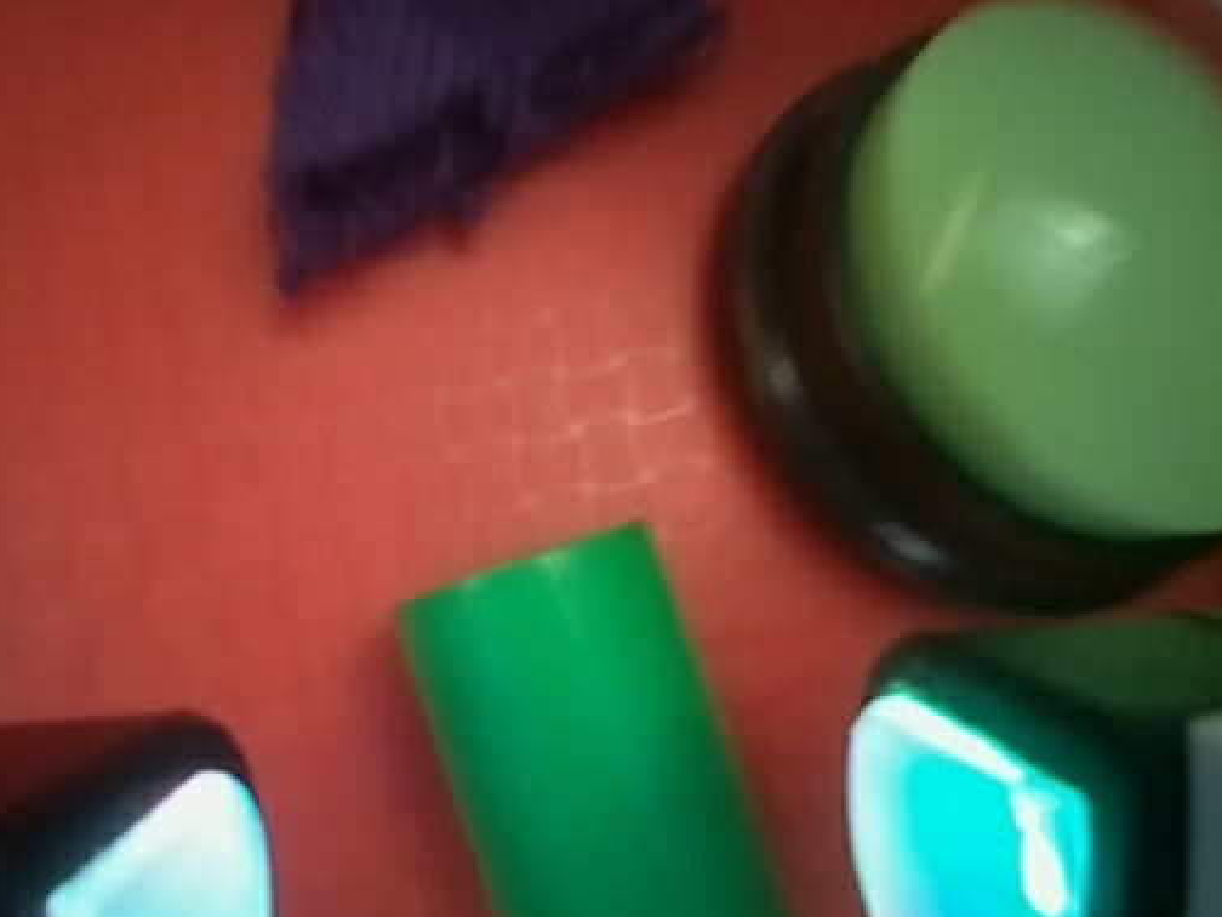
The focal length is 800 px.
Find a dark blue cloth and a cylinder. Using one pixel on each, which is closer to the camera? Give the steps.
Dark blue cloth: at (471, 52), depth ≈ 12.3 cm
Cylinder: at (602, 804), depth ≈ 9.1 cm
Compare the depths: 9.1 < 12.3
Closer: cylinder
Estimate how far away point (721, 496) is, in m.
0.124
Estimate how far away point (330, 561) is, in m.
0.114
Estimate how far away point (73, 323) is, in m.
0.113
